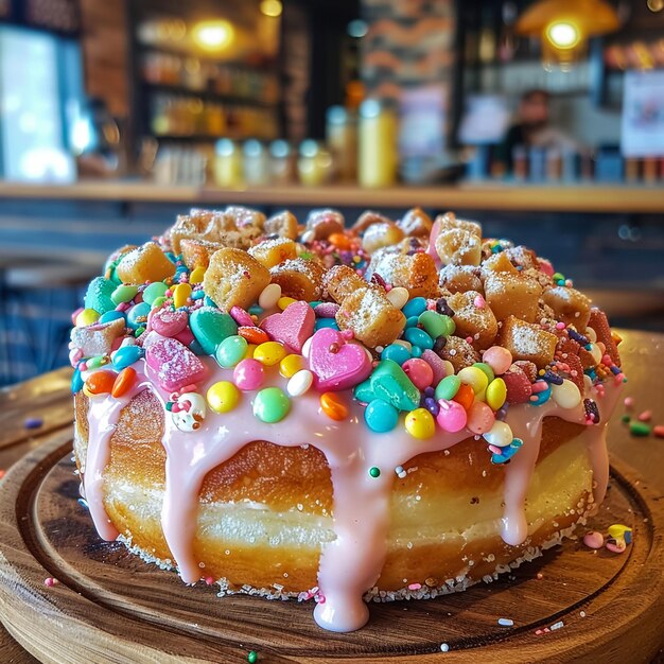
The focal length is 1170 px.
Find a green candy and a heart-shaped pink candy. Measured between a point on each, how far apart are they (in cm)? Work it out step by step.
Green candy: pixel (395, 386), depth ≈ 32.3 cm
Heart-shaped pink candy: pixel (336, 362), depth ≈ 32.6 cm
Gap across the image ≈ 1.7 cm
Depth gap = 32.6 − 32.3 = 0.3 cm
Straight-line distance = √(gap across the image² + depth gap²) = √(1.7² + 0.3²) = 1.7 cm
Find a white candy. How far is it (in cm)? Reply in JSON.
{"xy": [190, 415], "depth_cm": 32.7}
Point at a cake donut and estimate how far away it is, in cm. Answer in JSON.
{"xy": [337, 406], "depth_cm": 32.2}
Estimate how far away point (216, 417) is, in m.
0.328
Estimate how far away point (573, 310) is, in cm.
38.5
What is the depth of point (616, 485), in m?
0.409
